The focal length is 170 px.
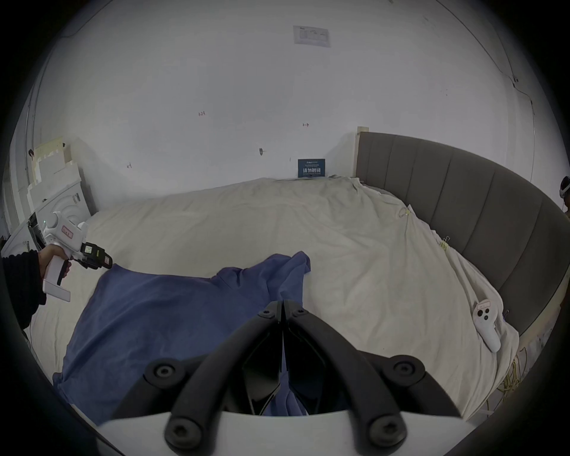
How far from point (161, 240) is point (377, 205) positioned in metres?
0.779

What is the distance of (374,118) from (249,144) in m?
0.837

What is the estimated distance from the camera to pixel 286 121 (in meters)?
0.853

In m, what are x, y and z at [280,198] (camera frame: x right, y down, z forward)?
(-0.018, -0.124, 0.682)

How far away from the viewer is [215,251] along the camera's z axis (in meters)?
0.414

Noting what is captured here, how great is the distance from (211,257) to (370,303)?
1.225ft

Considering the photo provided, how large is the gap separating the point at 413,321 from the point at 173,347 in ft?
1.399

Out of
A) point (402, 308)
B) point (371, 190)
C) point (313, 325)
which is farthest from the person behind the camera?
point (371, 190)

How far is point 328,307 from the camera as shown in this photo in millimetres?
278

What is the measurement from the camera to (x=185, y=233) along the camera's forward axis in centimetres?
49.2

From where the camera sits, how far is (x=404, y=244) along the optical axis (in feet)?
1.252

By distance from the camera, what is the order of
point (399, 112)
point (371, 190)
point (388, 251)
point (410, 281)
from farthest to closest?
1. point (399, 112)
2. point (371, 190)
3. point (388, 251)
4. point (410, 281)

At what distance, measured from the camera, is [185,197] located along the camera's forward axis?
80.9 cm

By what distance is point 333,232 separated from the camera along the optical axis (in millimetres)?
455

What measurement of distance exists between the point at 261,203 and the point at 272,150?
18.25 inches

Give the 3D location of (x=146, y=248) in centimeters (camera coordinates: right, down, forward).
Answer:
(-44.8, 6.5, 42.2)

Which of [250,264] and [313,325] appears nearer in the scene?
[313,325]

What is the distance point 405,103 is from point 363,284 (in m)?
1.344

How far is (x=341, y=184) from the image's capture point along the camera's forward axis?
2.678 ft

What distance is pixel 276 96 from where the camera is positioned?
76.5 centimetres

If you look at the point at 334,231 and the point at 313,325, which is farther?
the point at 334,231

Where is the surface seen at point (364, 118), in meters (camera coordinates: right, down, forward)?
(0.510, -0.715, 0.863)

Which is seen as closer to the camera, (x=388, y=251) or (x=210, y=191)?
(x=388, y=251)
